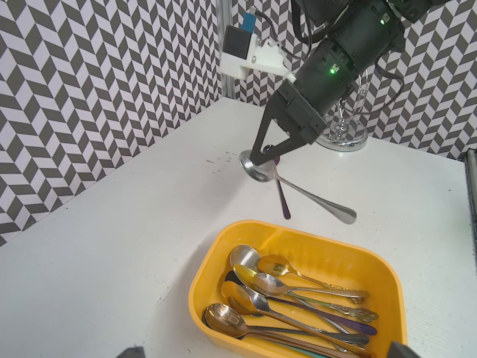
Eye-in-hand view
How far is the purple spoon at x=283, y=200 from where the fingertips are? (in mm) 402
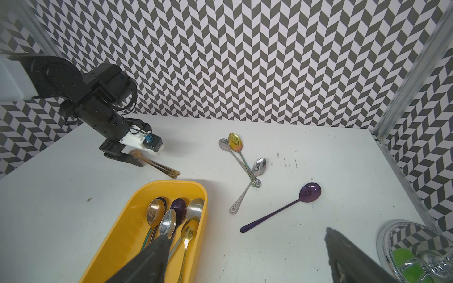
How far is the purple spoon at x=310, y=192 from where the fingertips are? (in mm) 342
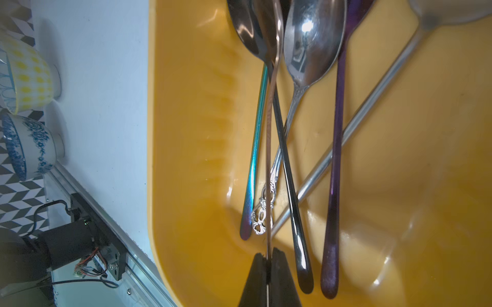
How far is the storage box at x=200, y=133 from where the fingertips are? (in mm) 84
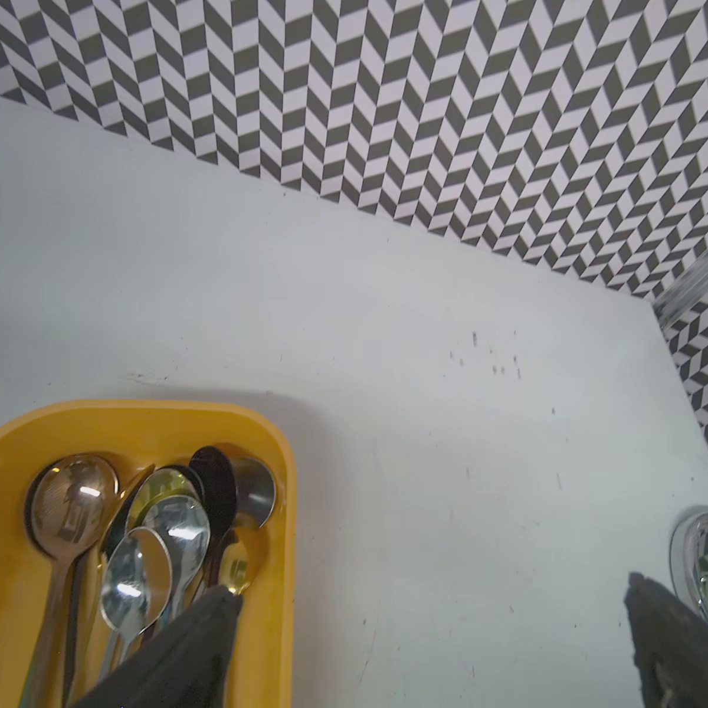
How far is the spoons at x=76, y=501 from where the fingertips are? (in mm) 258
